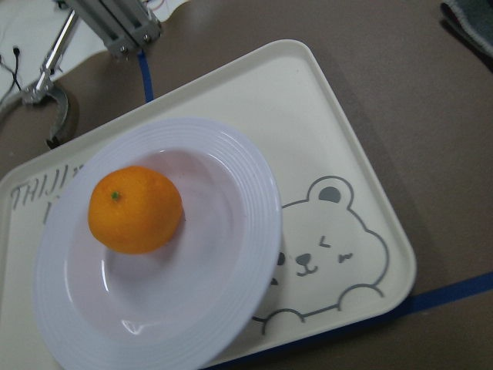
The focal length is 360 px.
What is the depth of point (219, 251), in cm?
27.2
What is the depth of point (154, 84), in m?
0.41
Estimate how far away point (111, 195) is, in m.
0.25
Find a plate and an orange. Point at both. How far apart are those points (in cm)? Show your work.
Plate: pixel (162, 308), depth ≈ 27.0 cm
Orange: pixel (135, 208), depth ≈ 25.0 cm
Difference across the image ≈ 7.9 cm
Depth difference = 27.0 − 25.0 = 2.0 cm
Total distance = √(difference across the image² + depth difference²) = √(7.9² + 2.0²) = 8.1 cm
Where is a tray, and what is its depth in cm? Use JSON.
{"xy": [347, 269], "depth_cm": 24.7}
